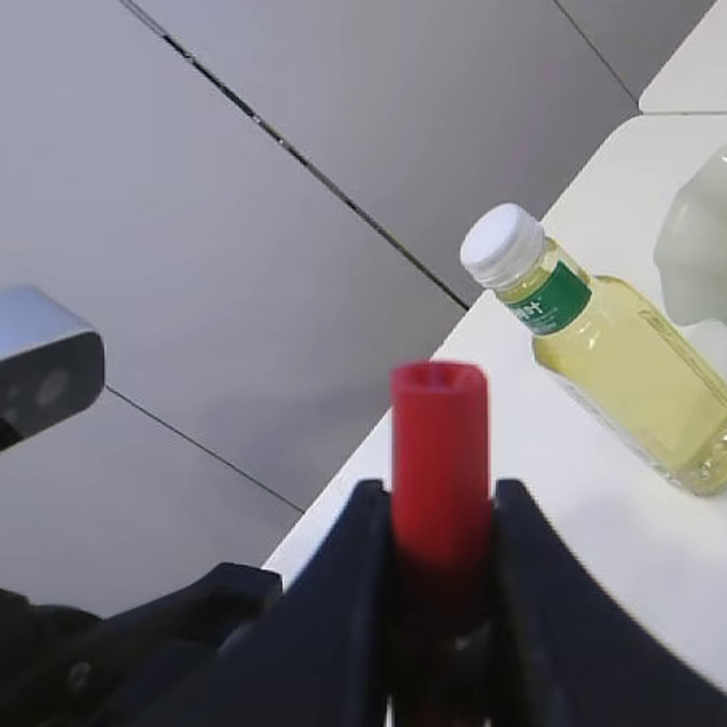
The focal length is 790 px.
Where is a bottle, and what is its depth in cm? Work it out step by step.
Pixel: (605, 342)
Endpoints: (568, 390), (650, 304)
Size in the image = sqrt((650 - 568)^2 + (390 - 304)^2) = 119 px
True size: about 6.2 cm
Distance from the camera = focal length * true size / size in the image = 790 * 6.2 / 119 = 41.2 cm
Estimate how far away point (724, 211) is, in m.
0.550
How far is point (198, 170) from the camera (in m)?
1.016
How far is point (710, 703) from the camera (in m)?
0.065
